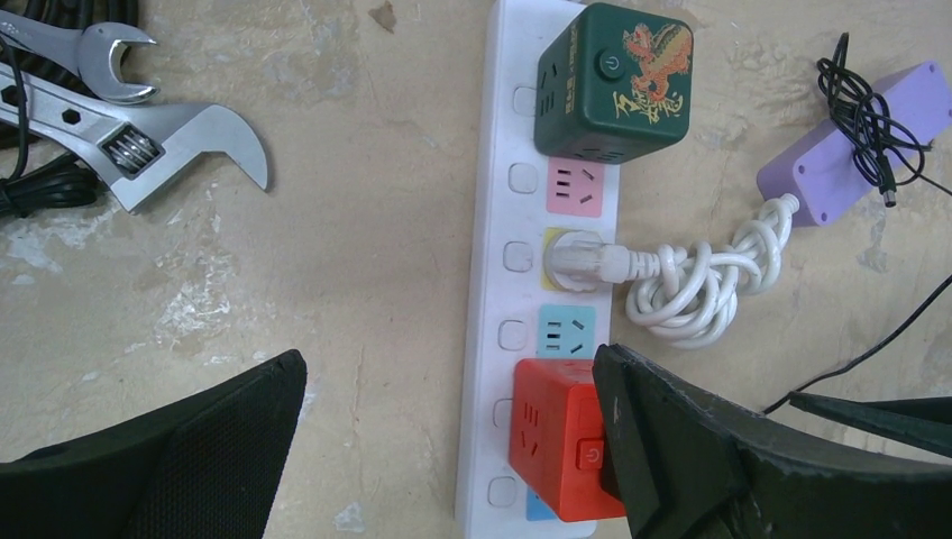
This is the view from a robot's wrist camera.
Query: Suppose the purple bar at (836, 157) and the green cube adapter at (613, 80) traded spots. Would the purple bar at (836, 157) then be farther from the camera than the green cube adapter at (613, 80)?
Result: No
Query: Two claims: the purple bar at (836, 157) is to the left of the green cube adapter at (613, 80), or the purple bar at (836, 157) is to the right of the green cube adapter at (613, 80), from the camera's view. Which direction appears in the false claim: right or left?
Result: Left
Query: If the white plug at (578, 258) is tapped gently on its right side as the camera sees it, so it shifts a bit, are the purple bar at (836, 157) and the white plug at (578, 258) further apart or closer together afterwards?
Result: Further apart
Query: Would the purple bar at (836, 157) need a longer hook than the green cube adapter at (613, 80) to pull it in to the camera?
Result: Yes
